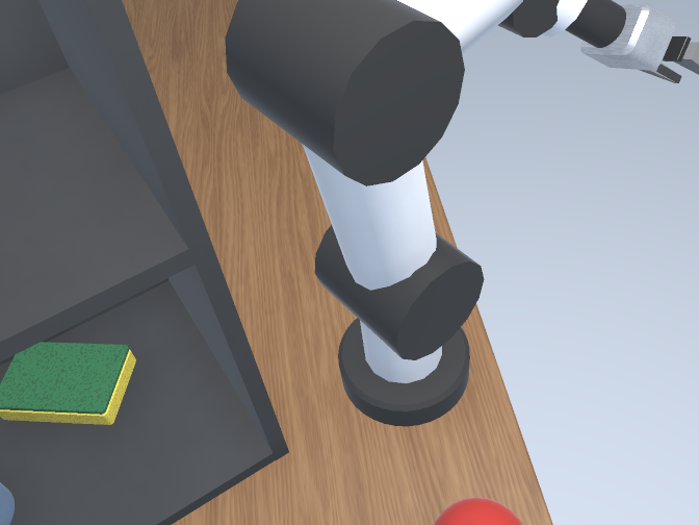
Out of the point at <112, 148> and the point at <17, 476>, the one further from the camera is the point at <17, 476>.
For the point at <495, 268> versus the point at <119, 513>, the deeper object is the point at <495, 268>.
Relative to the point at <114, 65>, the point at <26, 46> is further back by 0.208 m.
Measured from the camera, the sponge at <66, 383> is 0.625 m away.
